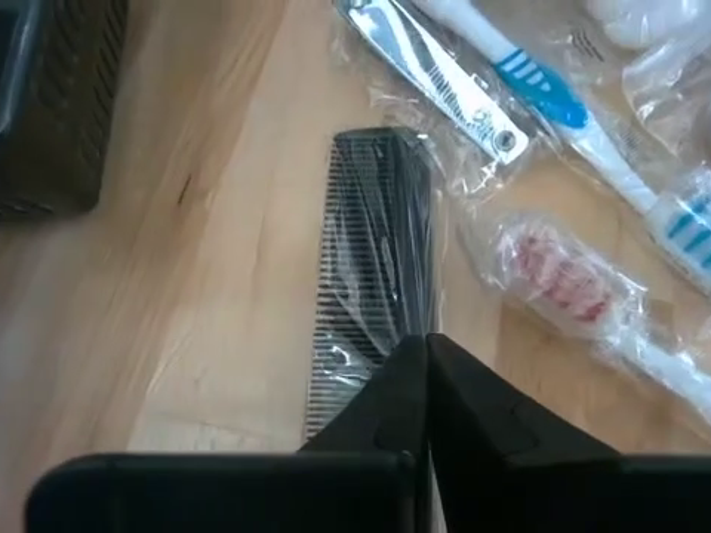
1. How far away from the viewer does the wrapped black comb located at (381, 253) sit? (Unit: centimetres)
As far as I can tell, the wrapped black comb located at (381, 253) is 13.5 cm from the camera.
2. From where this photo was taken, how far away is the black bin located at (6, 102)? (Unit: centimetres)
Along the camera's viewing axis, the black bin located at (6, 102) is 9.9 cm out.
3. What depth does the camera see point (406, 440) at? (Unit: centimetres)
Point (406, 440) sits 6.0 cm from the camera.
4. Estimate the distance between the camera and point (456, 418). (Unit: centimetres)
The estimated depth of point (456, 418) from the camera is 7.5 cm.
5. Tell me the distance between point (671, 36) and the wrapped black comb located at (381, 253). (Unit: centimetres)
The vector from point (671, 36) to the wrapped black comb located at (381, 253) has a length of 11.4 cm.
